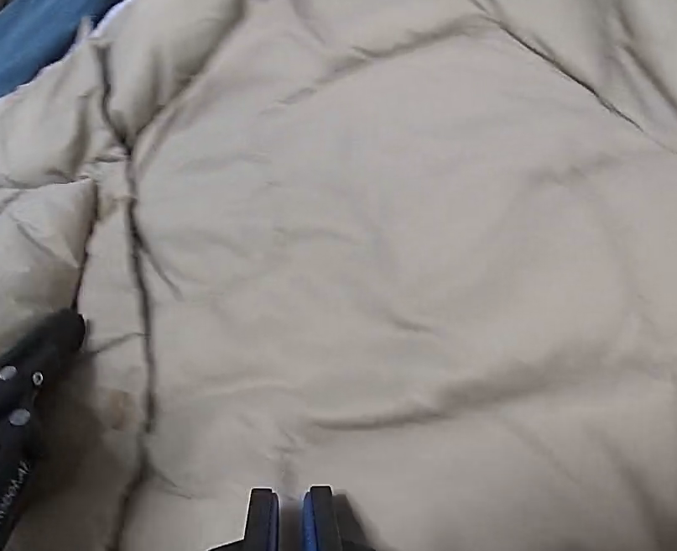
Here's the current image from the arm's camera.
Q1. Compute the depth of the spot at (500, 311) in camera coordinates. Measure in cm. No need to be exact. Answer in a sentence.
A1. The z-distance from the camera to the spot at (500, 311) is 11 cm.

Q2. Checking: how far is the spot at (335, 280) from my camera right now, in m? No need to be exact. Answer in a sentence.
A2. The spot at (335, 280) appears at a camera distance of 0.13 m.

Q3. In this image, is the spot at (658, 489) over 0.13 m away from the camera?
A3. No.

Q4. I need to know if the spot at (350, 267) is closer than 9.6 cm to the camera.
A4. No.

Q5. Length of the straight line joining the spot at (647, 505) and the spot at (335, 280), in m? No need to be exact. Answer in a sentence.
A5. A string stretched from the spot at (647, 505) to the spot at (335, 280) would measure 0.09 m.

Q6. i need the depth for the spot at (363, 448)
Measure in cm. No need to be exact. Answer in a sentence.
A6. From the viewpoint of this photo, the spot at (363, 448) is 11 cm away.

